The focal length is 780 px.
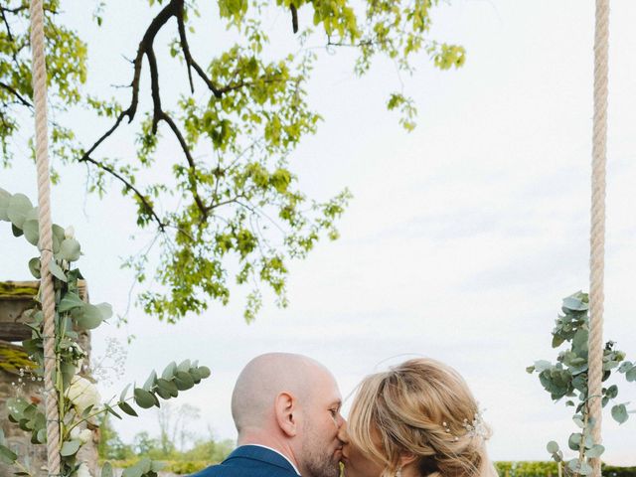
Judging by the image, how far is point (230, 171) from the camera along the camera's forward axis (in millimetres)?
6977

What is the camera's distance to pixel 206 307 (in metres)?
7.12

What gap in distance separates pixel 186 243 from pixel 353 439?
17.3ft

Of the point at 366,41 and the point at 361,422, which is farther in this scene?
the point at 366,41

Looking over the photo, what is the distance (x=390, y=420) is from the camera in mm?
2008

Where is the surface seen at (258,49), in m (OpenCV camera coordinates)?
(-0.48, -1.55, 6.40)

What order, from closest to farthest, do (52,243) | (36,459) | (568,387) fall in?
(52,243) → (568,387) → (36,459)

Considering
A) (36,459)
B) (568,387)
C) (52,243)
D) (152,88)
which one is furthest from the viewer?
(152,88)

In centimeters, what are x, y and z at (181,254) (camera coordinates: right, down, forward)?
(-123, 15, 704)

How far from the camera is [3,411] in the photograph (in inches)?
181

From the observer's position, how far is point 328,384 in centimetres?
203

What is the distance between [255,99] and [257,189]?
886 millimetres

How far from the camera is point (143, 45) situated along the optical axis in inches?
224

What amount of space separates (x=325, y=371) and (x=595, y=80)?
0.97m

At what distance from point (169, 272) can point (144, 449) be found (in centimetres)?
444

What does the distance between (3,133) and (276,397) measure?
19.1ft

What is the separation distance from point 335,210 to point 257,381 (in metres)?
5.75

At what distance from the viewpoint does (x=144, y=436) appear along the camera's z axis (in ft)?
34.9

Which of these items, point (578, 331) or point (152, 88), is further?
point (152, 88)

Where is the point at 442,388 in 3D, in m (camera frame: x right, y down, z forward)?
(0.33, 0.39, 2.04)

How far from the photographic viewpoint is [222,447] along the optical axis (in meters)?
10.9

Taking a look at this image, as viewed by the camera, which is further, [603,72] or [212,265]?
[212,265]

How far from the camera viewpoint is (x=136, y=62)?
5.79 metres
